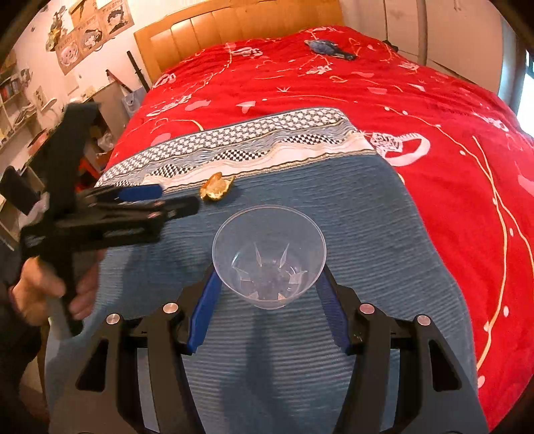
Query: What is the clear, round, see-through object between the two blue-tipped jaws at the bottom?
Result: A clear bowl
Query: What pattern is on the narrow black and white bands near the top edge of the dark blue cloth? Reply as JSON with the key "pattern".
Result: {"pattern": "checkered"}
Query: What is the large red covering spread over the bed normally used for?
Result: It is used to cover a bed and keep people warm.
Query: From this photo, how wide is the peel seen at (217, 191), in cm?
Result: Something like 3.8 cm.
